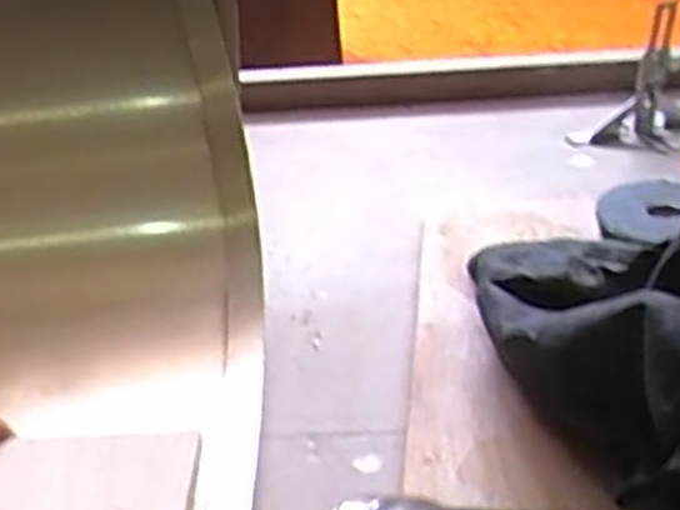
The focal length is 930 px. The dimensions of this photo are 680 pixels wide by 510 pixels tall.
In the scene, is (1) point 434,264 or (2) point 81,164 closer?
(2) point 81,164

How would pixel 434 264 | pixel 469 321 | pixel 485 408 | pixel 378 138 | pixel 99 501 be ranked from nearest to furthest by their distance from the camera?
pixel 99 501
pixel 485 408
pixel 469 321
pixel 434 264
pixel 378 138

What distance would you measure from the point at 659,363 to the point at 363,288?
35.3cm

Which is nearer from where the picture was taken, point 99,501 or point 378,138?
point 99,501

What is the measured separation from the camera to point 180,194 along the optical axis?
66.1cm

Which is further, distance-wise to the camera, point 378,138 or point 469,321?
point 378,138

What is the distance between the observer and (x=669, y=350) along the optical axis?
18.93 inches

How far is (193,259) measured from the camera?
2.127 feet

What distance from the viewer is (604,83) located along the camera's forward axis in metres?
1.30

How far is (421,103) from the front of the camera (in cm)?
126.6

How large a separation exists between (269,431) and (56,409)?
15.5cm

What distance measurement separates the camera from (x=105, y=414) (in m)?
0.66

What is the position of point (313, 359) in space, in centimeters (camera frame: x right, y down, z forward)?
(-2.0, 7.9, 70.7)

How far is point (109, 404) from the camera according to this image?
25.84 inches

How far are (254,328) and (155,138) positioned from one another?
148 mm

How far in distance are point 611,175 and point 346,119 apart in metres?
0.32

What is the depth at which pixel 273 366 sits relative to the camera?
707 millimetres

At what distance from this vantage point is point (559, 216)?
891mm

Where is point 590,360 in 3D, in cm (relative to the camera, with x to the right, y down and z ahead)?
(14.5, 6.1, 54.1)

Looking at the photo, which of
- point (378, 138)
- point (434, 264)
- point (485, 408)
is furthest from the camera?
point (378, 138)

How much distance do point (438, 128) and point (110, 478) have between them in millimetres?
658

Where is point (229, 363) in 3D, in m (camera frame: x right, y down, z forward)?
(-0.076, 0.074, 0.642)

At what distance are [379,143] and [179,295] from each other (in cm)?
56.0
